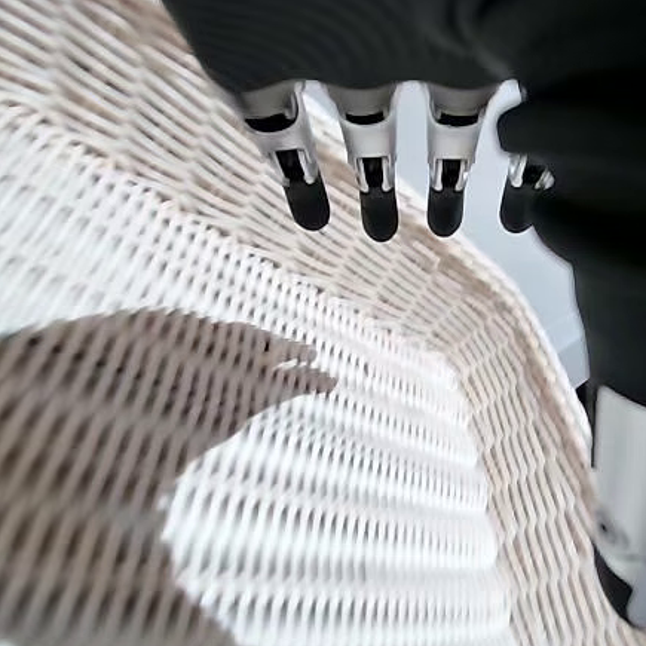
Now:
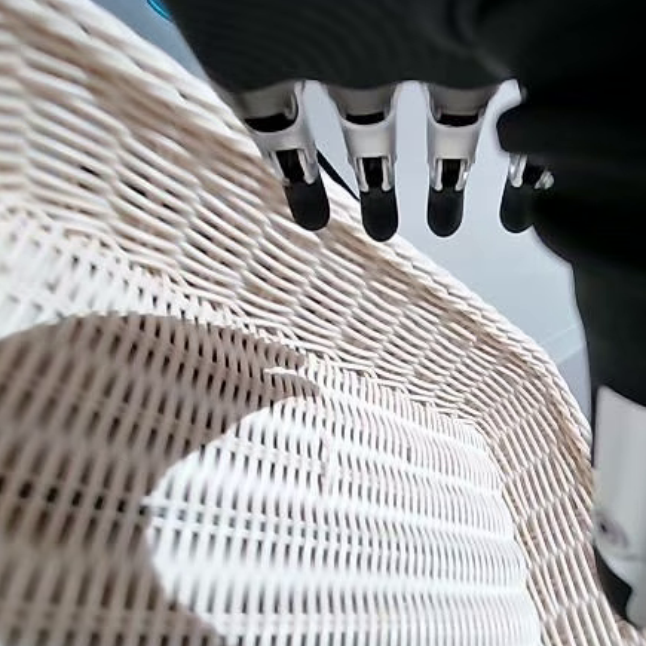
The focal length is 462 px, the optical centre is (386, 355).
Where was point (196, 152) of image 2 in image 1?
[140, 28]
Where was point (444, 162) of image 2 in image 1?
on the gripper
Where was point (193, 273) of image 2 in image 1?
[142, 164]
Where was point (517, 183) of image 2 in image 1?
on the gripper
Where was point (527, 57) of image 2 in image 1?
on the gripper
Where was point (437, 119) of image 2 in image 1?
on the gripper
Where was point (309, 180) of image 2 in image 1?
on the gripper
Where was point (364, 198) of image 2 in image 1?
on the gripper
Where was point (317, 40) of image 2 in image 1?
on the gripper
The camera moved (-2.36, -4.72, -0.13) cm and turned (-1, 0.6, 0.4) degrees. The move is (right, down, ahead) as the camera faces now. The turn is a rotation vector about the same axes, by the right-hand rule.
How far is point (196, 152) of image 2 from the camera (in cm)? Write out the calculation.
In image 1: (140, 28)
Lens distortion: small
With the camera's turn undone = (140, 28) rotated by (1, -0.6, -0.4) degrees = (128, 16)
Parallax in y = 16 - 152 = -136 px
Pixels from centre = 16 - 355 = -339 px
Depth = (focal length * move down - pixels from centre * move ahead) / parallax = (462 * (-4.72) - (-339) * (-0.13)) / (-136) = (-2180.64 - 44.07) / (-136) = -2224.71 / (-136) = 16.4 cm
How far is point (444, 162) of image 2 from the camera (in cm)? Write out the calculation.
In image 1: it moves with the camera, so can't triangulate
Depth ~ 12.8 cm
